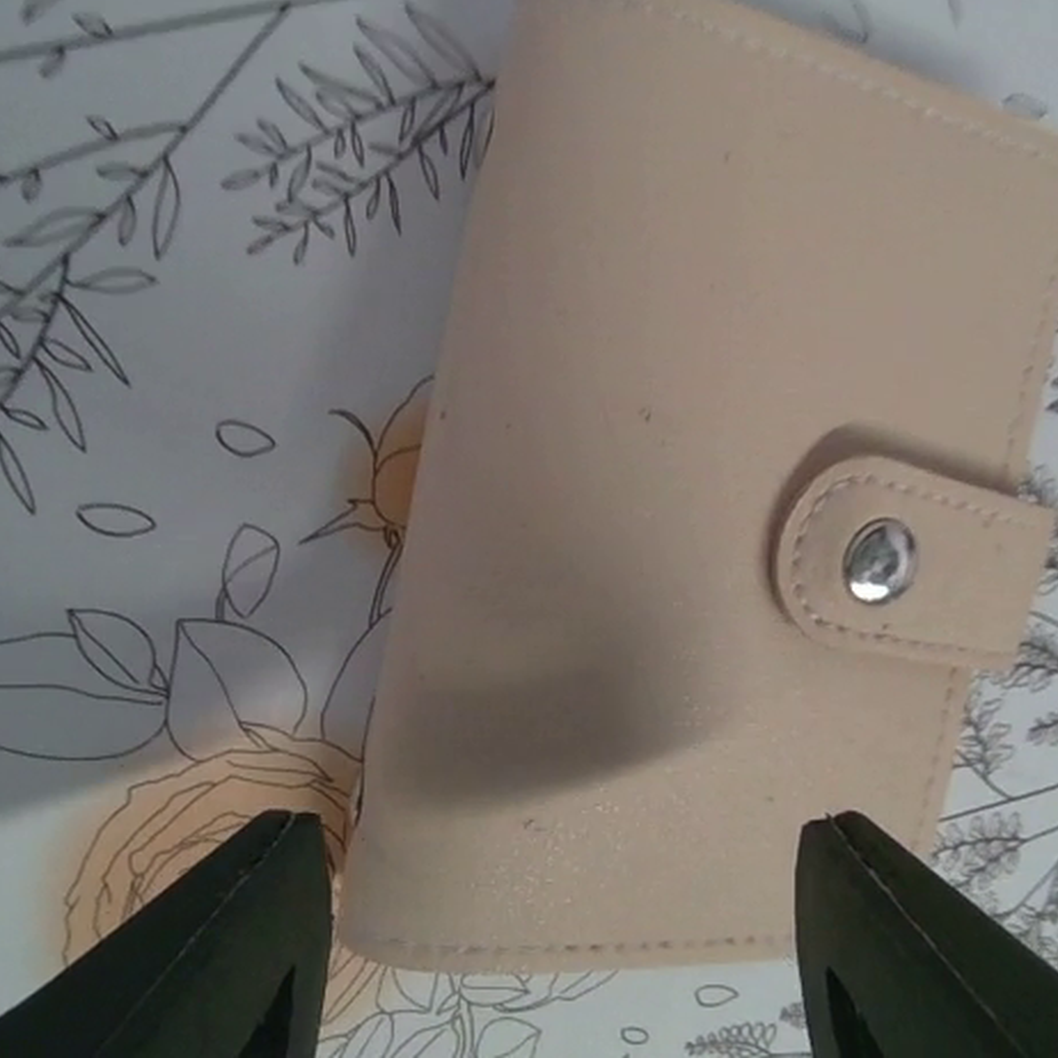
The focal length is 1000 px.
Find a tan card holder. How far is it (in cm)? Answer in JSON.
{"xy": [770, 239], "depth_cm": 10.4}
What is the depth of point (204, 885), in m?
0.075
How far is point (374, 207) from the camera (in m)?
0.107
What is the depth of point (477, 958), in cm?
10.8
